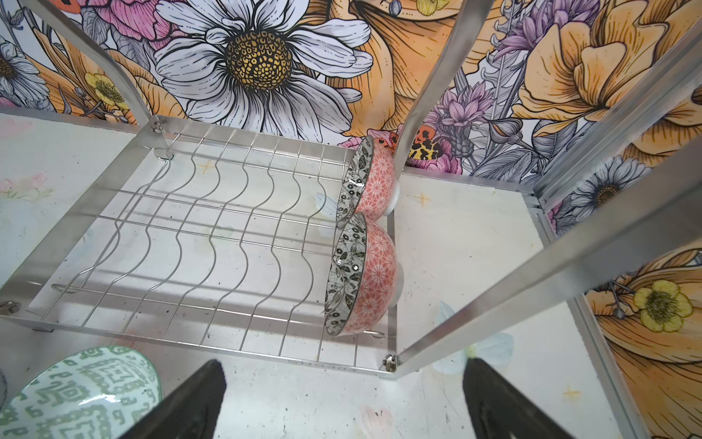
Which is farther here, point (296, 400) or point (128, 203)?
point (128, 203)

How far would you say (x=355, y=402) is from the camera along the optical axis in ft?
0.869

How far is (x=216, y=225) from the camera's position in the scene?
0.353m

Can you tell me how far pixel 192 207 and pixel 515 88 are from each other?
51.8 centimetres

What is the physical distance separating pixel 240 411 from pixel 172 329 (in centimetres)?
11.8

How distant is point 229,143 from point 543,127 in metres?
0.525

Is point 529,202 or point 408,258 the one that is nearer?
point 408,258

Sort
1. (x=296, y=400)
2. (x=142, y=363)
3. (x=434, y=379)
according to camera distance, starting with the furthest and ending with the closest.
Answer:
(x=434, y=379) > (x=296, y=400) > (x=142, y=363)

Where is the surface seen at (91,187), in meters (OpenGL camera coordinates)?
(-0.295, 0.050, -0.288)

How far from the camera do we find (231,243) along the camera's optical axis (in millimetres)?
345

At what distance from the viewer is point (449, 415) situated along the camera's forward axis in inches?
10.56

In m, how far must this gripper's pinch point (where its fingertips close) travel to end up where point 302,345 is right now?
0.212

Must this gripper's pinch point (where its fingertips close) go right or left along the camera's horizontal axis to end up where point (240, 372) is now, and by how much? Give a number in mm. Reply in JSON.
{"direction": "left", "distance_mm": 111}

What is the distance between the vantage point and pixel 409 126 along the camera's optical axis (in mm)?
316

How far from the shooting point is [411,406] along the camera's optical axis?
0.269m

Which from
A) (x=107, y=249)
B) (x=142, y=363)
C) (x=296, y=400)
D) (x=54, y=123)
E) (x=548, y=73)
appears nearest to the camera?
(x=142, y=363)

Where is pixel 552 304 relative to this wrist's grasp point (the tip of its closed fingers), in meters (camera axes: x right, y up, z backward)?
(0.083, 0.024, -0.002)

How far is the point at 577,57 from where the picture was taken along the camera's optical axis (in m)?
0.339

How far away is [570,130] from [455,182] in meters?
0.197

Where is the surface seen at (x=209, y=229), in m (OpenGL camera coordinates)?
(-0.192, 0.004, -0.352)

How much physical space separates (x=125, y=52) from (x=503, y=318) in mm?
571

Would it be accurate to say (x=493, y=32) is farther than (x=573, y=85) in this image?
No

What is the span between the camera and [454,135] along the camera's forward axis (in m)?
0.447

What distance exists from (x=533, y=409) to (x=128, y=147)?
0.454 metres

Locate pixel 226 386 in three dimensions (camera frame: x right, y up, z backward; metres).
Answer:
(-0.043, -0.052, -0.090)

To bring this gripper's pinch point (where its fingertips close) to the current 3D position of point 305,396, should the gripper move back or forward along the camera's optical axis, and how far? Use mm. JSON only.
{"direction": "forward", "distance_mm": 168}

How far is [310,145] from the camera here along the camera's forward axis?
378 mm
